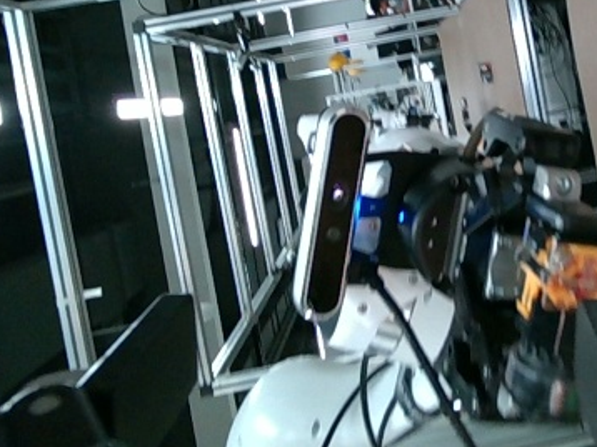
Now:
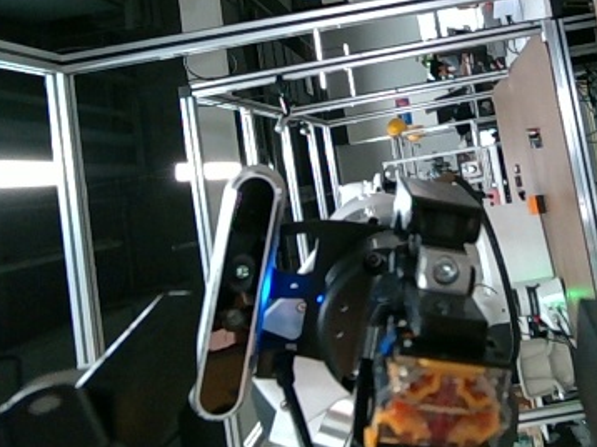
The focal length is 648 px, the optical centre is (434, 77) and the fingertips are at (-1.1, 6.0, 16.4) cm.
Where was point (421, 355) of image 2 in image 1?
[569, 244]
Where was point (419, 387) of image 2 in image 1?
[569, 267]
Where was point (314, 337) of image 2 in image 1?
[402, 248]
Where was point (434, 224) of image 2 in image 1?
[543, 148]
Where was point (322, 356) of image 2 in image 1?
[411, 263]
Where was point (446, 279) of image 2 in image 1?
[564, 190]
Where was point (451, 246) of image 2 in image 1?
[561, 165]
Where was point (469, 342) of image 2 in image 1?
out of view
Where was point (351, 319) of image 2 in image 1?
[439, 231]
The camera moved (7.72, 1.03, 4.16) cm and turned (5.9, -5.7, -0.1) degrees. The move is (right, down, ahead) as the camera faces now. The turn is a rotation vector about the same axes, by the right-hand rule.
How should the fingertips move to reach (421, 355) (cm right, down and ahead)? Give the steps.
In image 1: (569, 244)
Lens distortion: small
Corrected for the turn = (569, 244) rotated by (-5.9, 5.7, 0.1) degrees = (643, 323)
Disparity in x = 643 − 421 = 222 px
Pixels from centre = 643 − 434 = 209 px
Depth = (focal length × move right − pixels from centre × move ahead) / disparity = (648 × 7.72 − 209 × 4.16) / 222 = (5002.56 − 869.44) / 222 = 4133.12 / 222 = 18.6 cm
Right of the camera = (x − centre x) × depth / focal length = (421 − 434) × 18.6 / 648 = -0.4 cm
Down from the camera = (y − centre y) × depth / focal length = (355 − 77) × 18.6 / 648 = 8.0 cm
Offset = (right, down, depth) − fingertips = (-0.4, 8.0, 18.6) − (-1.1, 6.0, 16.4) = (0.7, 2.0, 2.2) cm
If I closed now, would that point be between the fingertips? no
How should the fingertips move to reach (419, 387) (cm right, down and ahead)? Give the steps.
In image 1: (569, 267)
Lens distortion: small
Corrected for the turn = (569, 267) rotated by (-5.9, 5.7, 0.1) degrees = (644, 349)
Disparity in x = 644 − 419 = 225 px
Pixels from centre = 644 − 434 = 210 px
Depth = (focal length × move right − pixels from centre × move ahead) / disparity = (648 × 7.72 − 210 × 4.16) / 225 = (5002.56 − 873.6) / 225 = 4128.96 / 225 = 18.4 cm
Right of the camera = (x − centre x) × depth / focal length = (419 − 434) × 18.4 / 648 = -0.4 cm
Down from the camera = (y − centre y) × depth / focal length = (387 − 77) × 18.4 / 648 = 8.8 cm
Offset = (right, down, depth) − fingertips = (-0.4, 8.8, 18.4) − (-1.1, 6.0, 16.4) = (0.7, 2.8, 2.0) cm
If I closed now, would that point be between the fingertips? no
